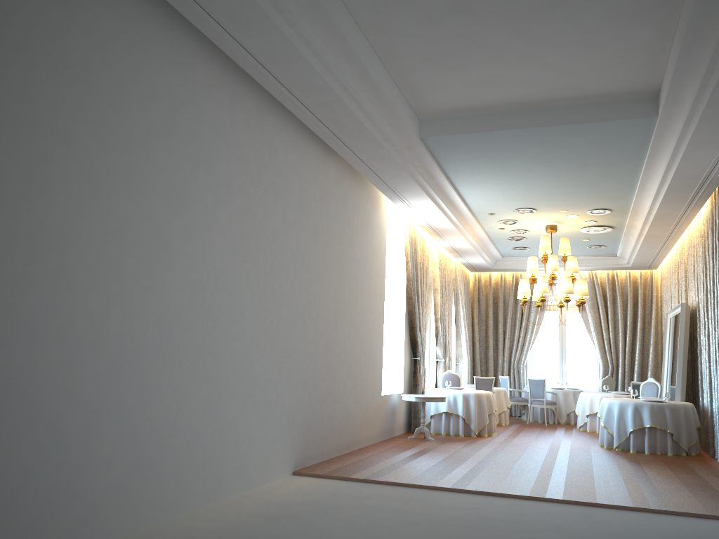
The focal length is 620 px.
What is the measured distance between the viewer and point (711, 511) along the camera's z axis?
607 centimetres

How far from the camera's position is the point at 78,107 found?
14.1 ft

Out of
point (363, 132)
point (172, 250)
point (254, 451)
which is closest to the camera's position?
point (172, 250)

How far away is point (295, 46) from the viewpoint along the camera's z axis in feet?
18.1

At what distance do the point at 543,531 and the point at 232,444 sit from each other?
117 inches

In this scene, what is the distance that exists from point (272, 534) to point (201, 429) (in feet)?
4.08

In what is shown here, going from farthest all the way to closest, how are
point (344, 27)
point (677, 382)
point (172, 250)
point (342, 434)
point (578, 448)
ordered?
point (677, 382) → point (578, 448) → point (342, 434) → point (344, 27) → point (172, 250)

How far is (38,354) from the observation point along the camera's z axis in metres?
3.95

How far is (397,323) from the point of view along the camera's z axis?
12.2 m

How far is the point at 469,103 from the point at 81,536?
20.3 feet

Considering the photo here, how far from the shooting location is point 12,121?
379cm

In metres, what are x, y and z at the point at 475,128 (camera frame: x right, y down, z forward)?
(1.50, -1.83, 8.11)

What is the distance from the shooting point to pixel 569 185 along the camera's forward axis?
10249 millimetres

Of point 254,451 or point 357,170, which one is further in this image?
point 357,170

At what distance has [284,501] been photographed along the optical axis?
5.98 metres

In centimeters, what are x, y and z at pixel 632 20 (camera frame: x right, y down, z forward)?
(254, -233, 580)

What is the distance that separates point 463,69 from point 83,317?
4757mm

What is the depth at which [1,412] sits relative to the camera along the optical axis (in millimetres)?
3686

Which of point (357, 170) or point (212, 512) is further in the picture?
point (357, 170)

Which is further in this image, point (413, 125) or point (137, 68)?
point (413, 125)

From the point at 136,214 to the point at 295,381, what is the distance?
3335 millimetres

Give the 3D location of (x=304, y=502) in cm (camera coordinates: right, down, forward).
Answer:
(-53, 223, 595)

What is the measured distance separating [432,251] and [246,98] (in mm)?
8157
